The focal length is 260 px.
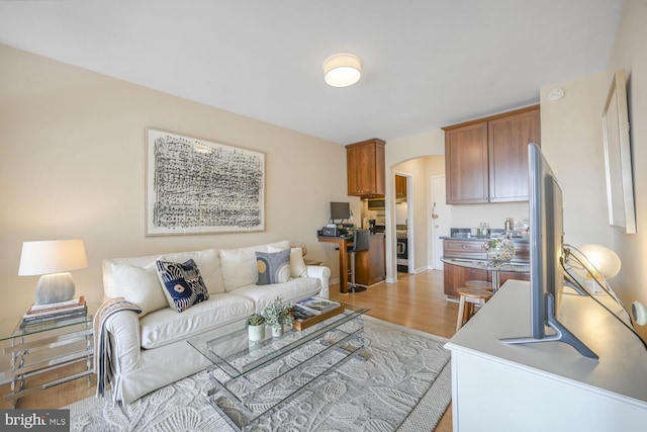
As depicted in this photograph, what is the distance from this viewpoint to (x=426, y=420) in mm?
1536

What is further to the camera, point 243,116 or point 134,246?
point 243,116

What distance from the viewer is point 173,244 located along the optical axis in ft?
9.30

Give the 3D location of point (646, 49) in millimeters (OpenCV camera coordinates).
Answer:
(1517, -783, 1232)

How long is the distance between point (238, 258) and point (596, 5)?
352 centimetres

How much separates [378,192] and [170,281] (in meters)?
3.50

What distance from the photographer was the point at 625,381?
677mm

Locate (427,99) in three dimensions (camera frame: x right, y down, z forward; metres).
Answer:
(1.20, -1.35, 3.05)

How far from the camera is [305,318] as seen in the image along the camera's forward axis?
197 centimetres

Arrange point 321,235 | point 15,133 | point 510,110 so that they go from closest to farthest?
point 15,133
point 510,110
point 321,235

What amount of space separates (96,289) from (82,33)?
6.74 ft

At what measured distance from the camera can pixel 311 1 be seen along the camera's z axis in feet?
5.38

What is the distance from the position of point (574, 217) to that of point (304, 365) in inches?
114

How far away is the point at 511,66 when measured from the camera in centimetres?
239

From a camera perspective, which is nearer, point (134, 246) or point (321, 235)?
point (134, 246)

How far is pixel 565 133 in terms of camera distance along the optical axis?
2648 millimetres

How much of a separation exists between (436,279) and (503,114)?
297 cm

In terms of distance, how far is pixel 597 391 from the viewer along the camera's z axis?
650 millimetres

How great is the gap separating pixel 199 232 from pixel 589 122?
415 cm

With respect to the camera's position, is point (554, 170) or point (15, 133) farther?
point (554, 170)

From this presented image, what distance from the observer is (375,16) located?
5.81 ft

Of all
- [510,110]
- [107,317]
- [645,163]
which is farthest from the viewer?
[510,110]

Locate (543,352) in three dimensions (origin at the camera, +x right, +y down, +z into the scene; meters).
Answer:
(0.68, 0.42, 0.81)
